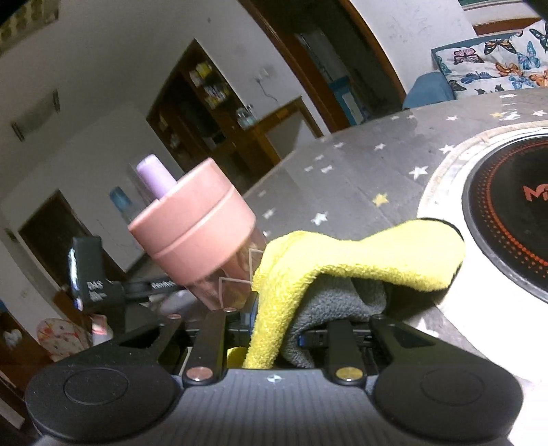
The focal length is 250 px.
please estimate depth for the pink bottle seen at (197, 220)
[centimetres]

approx. 16.9 centimetres

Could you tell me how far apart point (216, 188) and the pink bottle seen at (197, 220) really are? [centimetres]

approx. 2.8 centimetres

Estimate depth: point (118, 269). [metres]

approx. 3.683 metres

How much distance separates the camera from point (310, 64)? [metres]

approx. 2.100 metres

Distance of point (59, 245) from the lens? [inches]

approx. 118.1 inches

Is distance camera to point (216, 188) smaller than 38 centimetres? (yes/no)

yes

